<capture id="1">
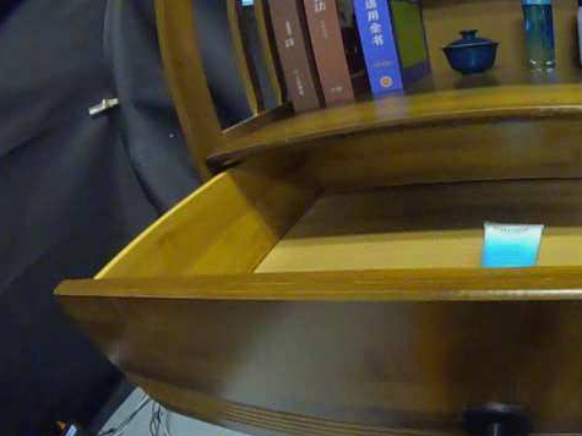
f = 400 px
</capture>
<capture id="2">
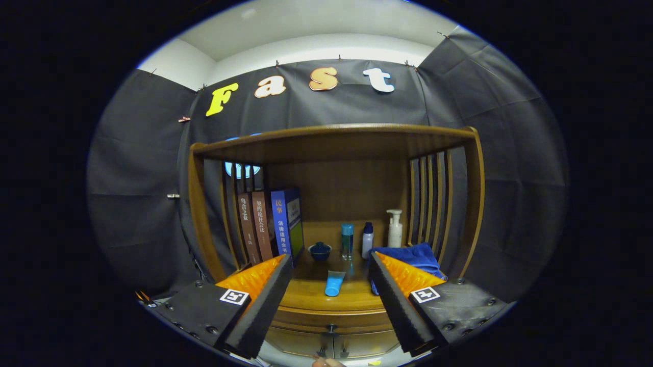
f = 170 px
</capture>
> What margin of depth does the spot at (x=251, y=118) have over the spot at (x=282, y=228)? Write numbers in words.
Fifty-seven centimetres.
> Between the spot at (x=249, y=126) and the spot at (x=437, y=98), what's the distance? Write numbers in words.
One hundred thirty centimetres.
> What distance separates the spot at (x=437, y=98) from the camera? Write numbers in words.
Seventy-seven centimetres.
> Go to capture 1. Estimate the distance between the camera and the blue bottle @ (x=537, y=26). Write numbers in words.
Forty centimetres.
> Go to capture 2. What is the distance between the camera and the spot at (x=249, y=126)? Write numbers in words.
Ninety-eight centimetres.
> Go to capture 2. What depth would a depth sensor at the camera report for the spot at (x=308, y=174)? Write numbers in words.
Fifty-seven centimetres.
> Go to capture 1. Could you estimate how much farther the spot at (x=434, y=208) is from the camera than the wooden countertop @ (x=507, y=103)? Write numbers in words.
Eleven centimetres.
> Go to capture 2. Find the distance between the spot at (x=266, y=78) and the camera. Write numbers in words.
Ninety-six centimetres.
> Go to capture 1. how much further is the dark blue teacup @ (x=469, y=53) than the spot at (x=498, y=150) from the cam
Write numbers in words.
Eight centimetres.
